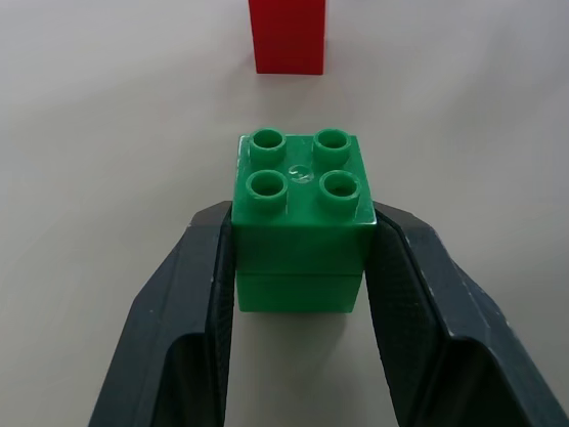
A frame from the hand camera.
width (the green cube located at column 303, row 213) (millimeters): 30
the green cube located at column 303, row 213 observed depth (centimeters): 8.7
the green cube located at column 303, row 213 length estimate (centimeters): 4.4
